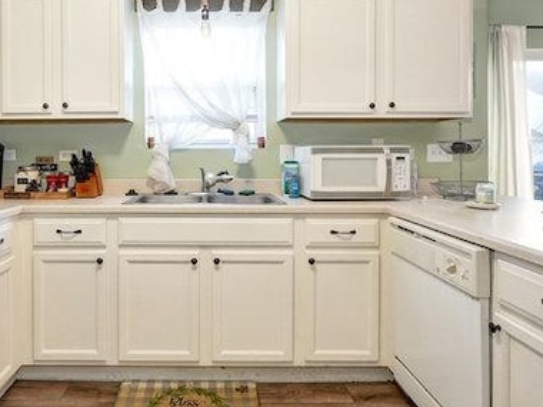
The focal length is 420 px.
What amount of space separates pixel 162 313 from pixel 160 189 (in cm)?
82

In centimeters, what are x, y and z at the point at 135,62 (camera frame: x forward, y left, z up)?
(262, 90, 94)

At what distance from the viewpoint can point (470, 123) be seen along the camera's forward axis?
3035 mm

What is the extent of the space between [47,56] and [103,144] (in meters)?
0.65

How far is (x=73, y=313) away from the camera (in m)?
2.07

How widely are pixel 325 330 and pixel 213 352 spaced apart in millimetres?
575

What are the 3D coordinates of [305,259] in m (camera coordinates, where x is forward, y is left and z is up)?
(2.24, -0.15, -0.27)

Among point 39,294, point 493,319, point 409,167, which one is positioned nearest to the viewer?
point 493,319

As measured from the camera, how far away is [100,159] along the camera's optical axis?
2.64 metres

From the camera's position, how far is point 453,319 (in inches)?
68.7

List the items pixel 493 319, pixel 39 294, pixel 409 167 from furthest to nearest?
pixel 409 167
pixel 39 294
pixel 493 319

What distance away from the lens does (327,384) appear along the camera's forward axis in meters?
2.35

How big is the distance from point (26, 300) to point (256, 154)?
161 centimetres

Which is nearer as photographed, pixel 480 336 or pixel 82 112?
pixel 480 336

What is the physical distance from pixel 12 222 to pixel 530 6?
4.21 m

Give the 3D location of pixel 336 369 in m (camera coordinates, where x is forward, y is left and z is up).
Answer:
(2.38, -0.32, -0.85)

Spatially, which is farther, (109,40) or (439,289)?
(109,40)

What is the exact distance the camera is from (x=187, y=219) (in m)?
2.11

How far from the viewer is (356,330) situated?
2313 mm

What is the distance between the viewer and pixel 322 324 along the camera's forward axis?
7.49 feet

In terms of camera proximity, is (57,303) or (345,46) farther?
(345,46)

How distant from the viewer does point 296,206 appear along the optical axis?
7.24ft

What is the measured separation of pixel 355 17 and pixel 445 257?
148 centimetres
